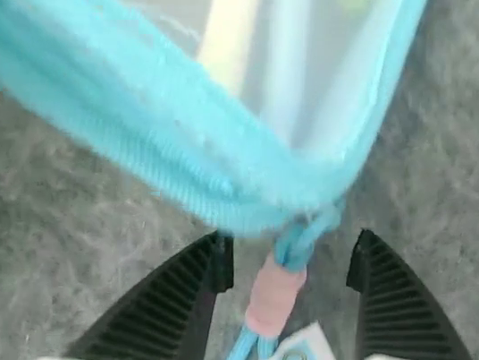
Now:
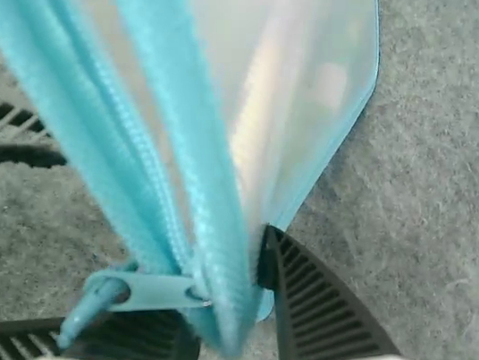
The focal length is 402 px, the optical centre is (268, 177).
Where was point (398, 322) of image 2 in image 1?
[458, 295]
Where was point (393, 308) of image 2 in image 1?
[453, 279]
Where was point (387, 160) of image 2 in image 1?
[452, 83]
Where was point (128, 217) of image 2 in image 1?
moved
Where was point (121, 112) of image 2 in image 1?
moved
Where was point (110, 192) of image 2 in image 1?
moved
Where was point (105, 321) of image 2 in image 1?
on the gripper
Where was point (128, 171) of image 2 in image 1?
moved
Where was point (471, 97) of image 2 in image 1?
out of view
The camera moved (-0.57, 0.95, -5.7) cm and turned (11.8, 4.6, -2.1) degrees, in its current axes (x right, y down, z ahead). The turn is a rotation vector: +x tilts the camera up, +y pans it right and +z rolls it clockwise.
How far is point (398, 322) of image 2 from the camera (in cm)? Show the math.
Same point in image 1: (458, 295)
Lens distortion: small
With the camera's turn undone = (458, 295) rotated by (-11.8, -4.6, 2.1) degrees = (428, 393)
Parallax in y = 393 − 322 = 71 px
Pixels from centre = 393 − 177 = 216 px
Depth = (focal length × move down − pixels from centre × move ahead) / parallax = (402 × 0.95 − 216 × (-5.7)) / 71 = (381.9 − (-1231.2)) / 71 = 1613.1 / 71 = 22.7 cm
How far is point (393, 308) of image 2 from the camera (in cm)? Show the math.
Same point in image 1: (453, 279)
Lens distortion: small
With the camera's turn undone = (453, 279) rotated by (-11.8, -4.6, 2.1) degrees = (422, 375)
Parallax in y = 375 − 308 = 67 px
Pixels from centre = 375 − 177 = 198 px
Depth = (focal length × move down − pixels from centre × move ahead) / parallax = (402 × 0.95 − 198 × (-5.7)) / 67 = (381.9 − (-1128.6)) / 67 = 1510.5 / 67 = 22.5 cm
